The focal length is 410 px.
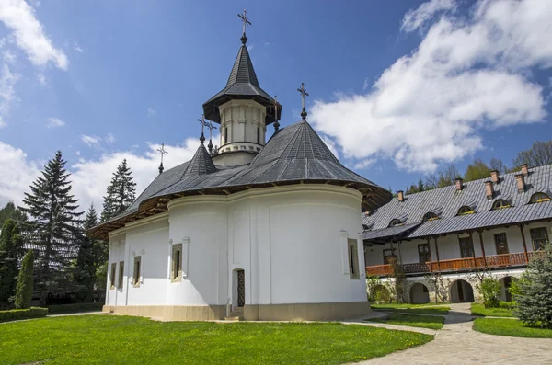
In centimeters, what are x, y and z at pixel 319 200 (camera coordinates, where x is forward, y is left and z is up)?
(1495, -161, -68)

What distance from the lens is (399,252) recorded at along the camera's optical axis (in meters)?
28.3

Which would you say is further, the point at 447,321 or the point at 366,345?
the point at 447,321

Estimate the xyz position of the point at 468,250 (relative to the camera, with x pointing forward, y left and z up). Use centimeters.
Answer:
(2500, -1189, -420)

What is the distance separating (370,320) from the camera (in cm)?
1340

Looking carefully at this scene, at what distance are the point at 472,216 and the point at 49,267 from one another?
102ft

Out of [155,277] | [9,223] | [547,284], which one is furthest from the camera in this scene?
[9,223]

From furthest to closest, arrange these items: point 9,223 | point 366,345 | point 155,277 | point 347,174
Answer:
point 9,223
point 155,277
point 347,174
point 366,345

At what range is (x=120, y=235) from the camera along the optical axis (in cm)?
2494

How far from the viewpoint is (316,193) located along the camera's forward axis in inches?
589

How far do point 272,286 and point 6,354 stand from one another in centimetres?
790

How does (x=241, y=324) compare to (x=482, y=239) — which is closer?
(x=241, y=324)

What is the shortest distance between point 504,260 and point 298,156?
13838 millimetres

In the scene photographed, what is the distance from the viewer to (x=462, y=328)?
11289 millimetres

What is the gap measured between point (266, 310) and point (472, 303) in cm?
1250

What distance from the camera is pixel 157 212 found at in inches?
788

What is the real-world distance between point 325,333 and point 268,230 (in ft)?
17.4

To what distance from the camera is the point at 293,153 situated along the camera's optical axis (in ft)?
55.8

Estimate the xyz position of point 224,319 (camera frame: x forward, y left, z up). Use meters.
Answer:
(15.18, 1.91, -5.14)

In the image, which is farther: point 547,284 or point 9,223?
point 9,223

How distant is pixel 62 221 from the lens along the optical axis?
109 ft

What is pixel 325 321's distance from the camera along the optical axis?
13602 millimetres

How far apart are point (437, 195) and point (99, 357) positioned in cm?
2621
